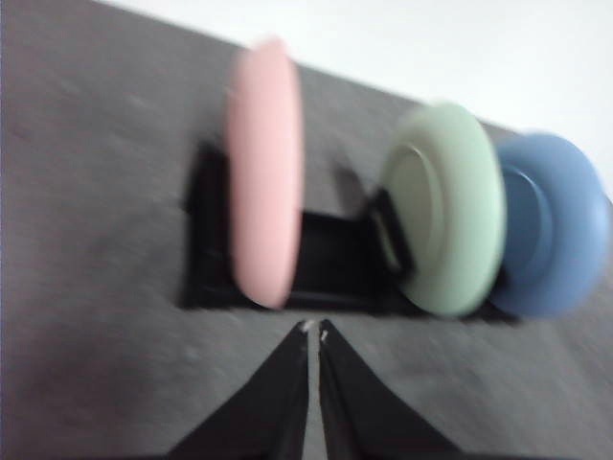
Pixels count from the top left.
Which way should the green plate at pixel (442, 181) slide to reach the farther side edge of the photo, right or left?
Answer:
left
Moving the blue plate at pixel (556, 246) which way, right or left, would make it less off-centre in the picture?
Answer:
left
